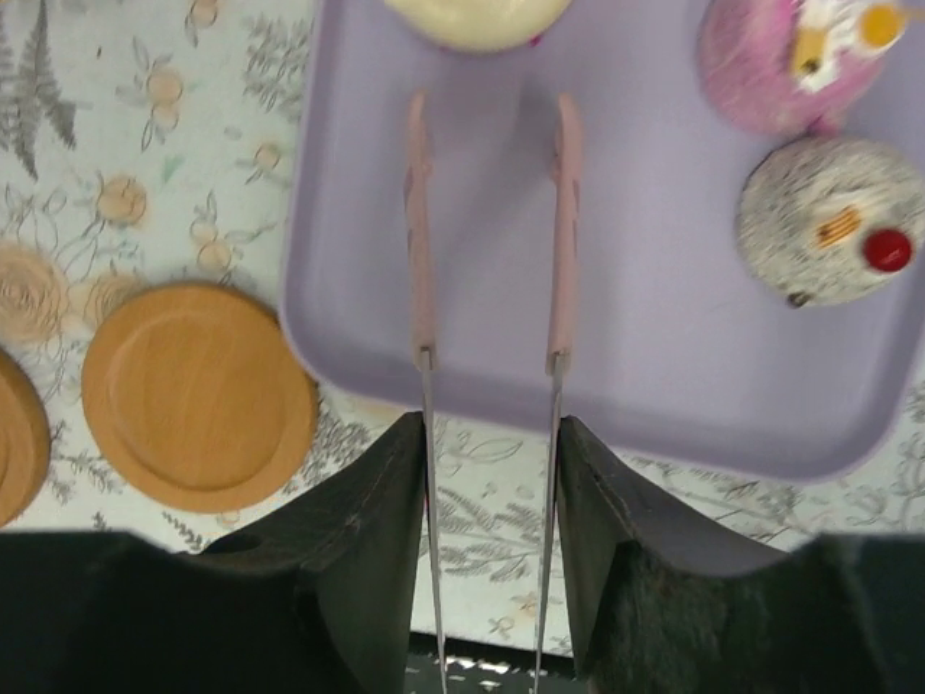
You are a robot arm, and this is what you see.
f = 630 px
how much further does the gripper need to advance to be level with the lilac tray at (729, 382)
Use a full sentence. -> Only counting the approach direction, the lilac tray is forward of the fingertip plane by 56 mm.
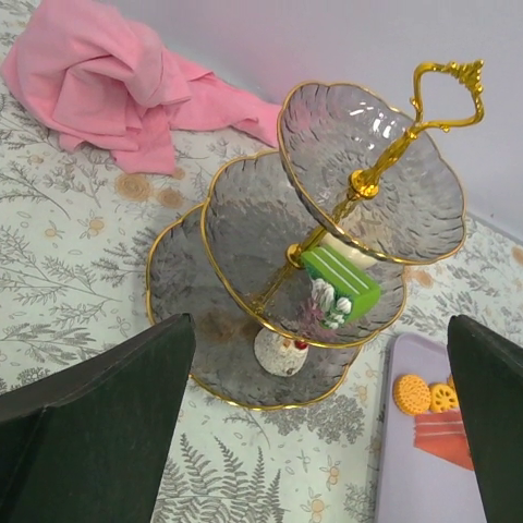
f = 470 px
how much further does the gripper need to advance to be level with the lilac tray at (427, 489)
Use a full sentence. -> Only counting the approach direction, the lilac tray is forward of the fingertip plane by 57 mm.
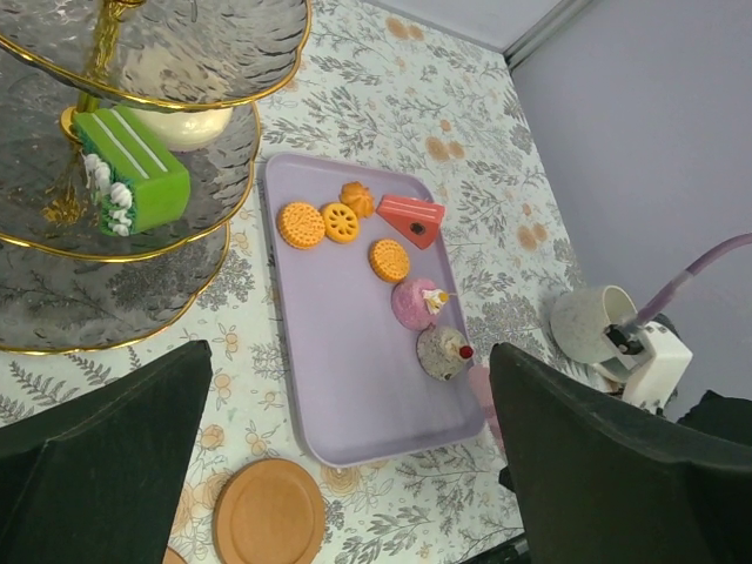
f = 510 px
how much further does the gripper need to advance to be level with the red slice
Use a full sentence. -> Only counting the approach direction, the red slice is forward of the fingertip plane by 334 mm.
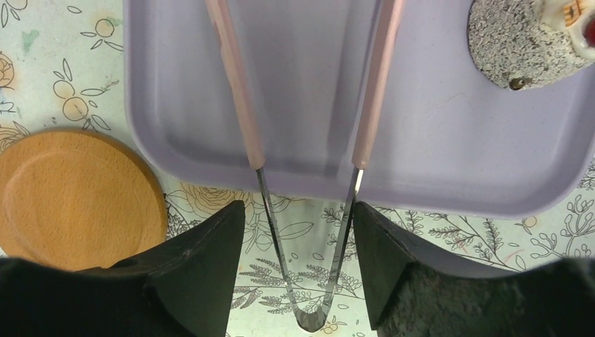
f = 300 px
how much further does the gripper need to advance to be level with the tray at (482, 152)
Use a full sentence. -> Only counting the approach direction, the tray is forward of the fingertip plane by 26 mm.
